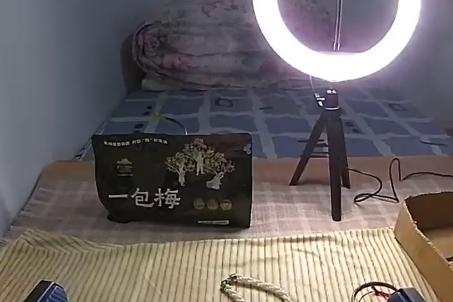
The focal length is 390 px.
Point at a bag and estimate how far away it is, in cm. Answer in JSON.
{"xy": [150, 176], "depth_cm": 56.6}
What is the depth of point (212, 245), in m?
0.539
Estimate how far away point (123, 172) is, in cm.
56.7
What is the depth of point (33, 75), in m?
0.669
